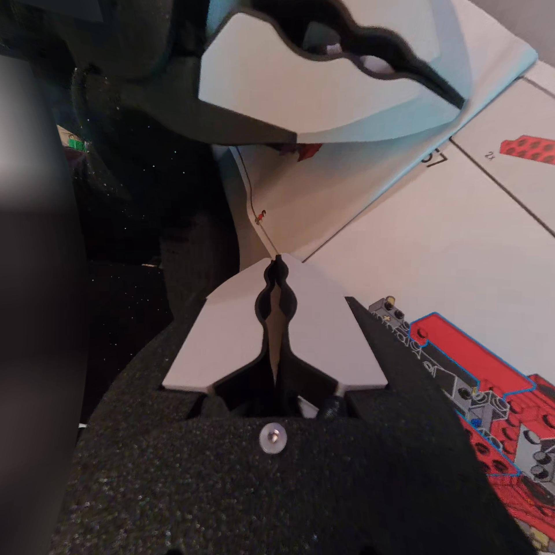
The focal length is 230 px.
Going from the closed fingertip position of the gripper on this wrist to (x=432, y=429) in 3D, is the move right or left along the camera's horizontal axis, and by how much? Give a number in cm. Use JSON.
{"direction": "right", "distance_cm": 3.7}

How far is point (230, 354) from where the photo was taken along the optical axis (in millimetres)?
72

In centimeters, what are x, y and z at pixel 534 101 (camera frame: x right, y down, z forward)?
(8.1, -5.5, 7.3)

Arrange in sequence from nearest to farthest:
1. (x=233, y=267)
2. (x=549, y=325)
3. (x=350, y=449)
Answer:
(x=350, y=449)
(x=549, y=325)
(x=233, y=267)

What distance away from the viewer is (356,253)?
0.115 m

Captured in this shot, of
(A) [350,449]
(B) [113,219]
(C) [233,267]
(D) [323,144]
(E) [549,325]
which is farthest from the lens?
(B) [113,219]

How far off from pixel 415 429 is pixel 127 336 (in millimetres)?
259

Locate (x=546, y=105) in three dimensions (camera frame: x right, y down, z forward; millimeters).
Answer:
(82, -53, 71)

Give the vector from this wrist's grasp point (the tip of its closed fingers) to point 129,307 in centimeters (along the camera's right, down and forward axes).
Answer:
(-16.0, 4.3, 10.9)

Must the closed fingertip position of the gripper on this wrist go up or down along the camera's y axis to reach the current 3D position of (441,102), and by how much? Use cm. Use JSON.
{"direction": "up", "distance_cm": 5.0}

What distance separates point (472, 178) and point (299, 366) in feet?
0.292

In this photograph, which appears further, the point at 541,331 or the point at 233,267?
the point at 233,267

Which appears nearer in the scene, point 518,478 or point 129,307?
point 518,478

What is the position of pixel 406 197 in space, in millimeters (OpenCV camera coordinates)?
(55, -34, 99)

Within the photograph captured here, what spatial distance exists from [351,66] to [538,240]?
0.079m

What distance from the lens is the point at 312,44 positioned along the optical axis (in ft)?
0.309

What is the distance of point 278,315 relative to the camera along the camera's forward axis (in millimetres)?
154

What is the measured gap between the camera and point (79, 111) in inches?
5.73

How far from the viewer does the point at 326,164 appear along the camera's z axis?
0.423 ft

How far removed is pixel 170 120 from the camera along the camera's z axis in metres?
0.094

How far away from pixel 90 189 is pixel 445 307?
11.28 inches

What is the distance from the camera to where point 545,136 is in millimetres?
71

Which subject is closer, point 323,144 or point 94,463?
point 94,463

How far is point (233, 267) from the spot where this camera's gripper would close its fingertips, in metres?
0.057

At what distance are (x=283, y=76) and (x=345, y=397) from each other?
103 mm

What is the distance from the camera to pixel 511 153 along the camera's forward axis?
0.249 ft

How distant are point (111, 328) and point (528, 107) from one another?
0.309 meters
